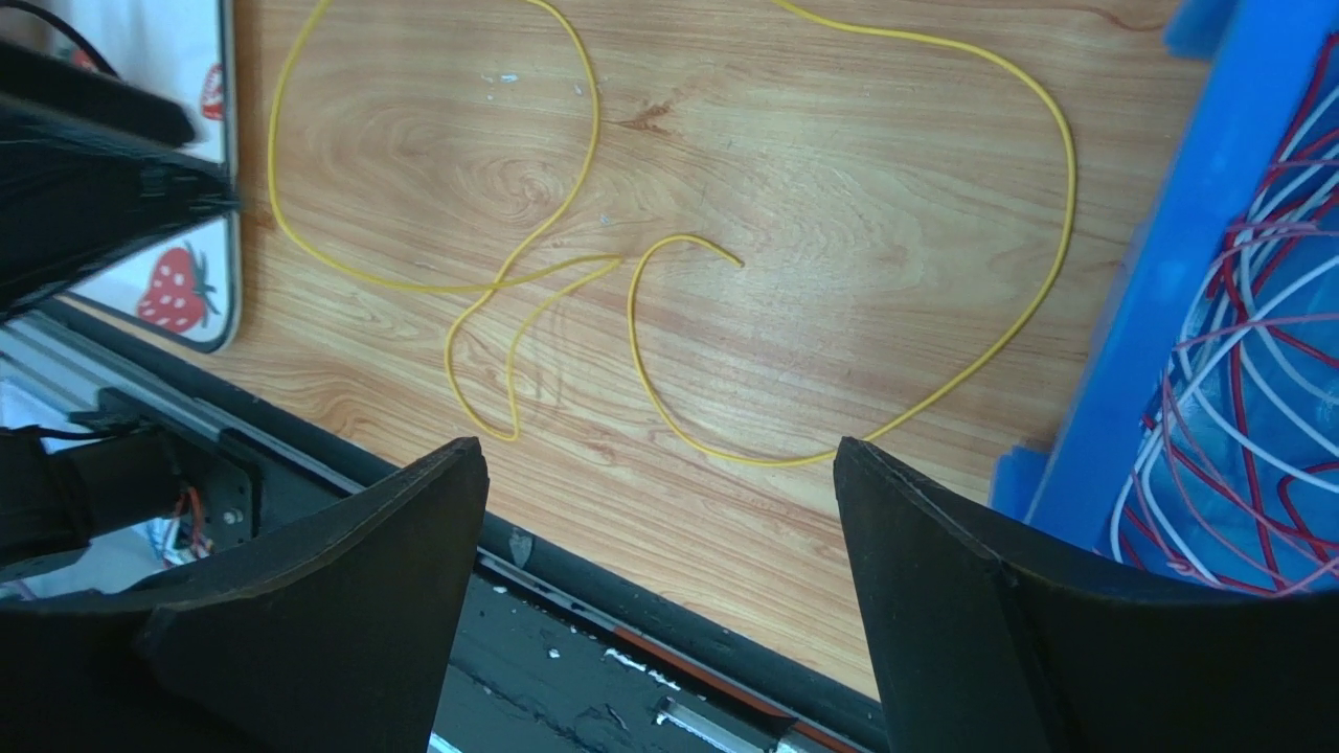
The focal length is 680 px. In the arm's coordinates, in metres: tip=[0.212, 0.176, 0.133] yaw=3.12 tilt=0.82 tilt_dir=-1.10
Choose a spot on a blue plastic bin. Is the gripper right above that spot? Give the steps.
Blue plastic bin: at (1262, 35)
Where the gripper would land: (806, 366)
Error right in the image ≈ 0.097 m
Error up in the image ≈ 0.074 m
Image right, in the arm's axes = (cos(yaw), sin(yaw)) = (cos(3.12), sin(3.12)) = (-1.000, 0.022)
Image up, in the arm's axes = (-sin(yaw), cos(yaw)) = (-0.022, -1.000)
Move = error right × image right + error up × image up = 0.097 × (-1.000, 0.022) + 0.074 × (-0.022, -1.000) = (-0.099, -0.072) m
New position = tip + move = (0.212, 0.176) + (-0.099, -0.072) = (0.113, 0.104) m
Length of the move = √((-0.099)² + (-0.072)²) = 0.122 m
Lined up (within 0.02 m)? 0.122 ≥ 0.02, so no
